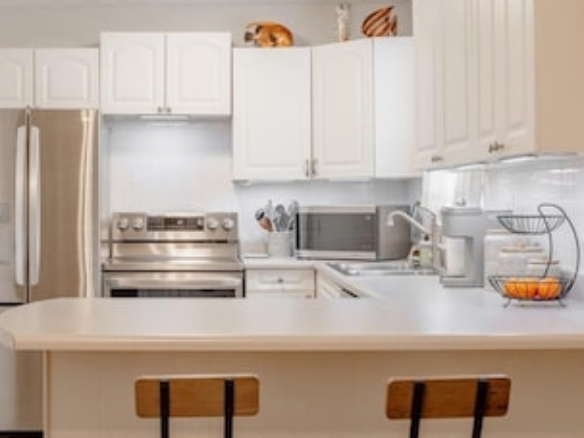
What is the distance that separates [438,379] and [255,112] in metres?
3.05

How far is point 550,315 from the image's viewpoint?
2569 mm

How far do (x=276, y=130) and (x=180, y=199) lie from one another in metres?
0.84

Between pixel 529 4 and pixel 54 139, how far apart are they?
2701 mm

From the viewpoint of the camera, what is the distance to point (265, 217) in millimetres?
5047

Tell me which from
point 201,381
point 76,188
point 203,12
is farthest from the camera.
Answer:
point 203,12

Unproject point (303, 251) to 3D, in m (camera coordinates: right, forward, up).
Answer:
(0.06, 4.84, -0.20)

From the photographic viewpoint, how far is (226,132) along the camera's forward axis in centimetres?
511

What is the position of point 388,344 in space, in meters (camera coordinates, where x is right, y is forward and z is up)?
(0.25, 2.14, -0.33)

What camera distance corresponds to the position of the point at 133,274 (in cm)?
442

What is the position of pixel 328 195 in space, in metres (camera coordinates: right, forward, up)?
(0.23, 5.17, 0.16)

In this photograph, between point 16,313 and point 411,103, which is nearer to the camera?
point 16,313

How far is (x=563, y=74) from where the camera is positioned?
241 centimetres

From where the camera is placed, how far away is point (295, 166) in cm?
479

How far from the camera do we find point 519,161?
3.05 metres

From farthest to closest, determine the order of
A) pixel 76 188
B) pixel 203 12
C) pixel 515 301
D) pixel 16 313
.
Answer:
pixel 203 12 > pixel 76 188 > pixel 515 301 > pixel 16 313

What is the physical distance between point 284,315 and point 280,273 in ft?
6.87

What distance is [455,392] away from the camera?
1941 millimetres

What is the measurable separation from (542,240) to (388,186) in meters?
2.13

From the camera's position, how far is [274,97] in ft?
15.6

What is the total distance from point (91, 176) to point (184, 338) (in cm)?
239

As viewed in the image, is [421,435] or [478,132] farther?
[478,132]

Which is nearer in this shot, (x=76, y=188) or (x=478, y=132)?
(x=478, y=132)
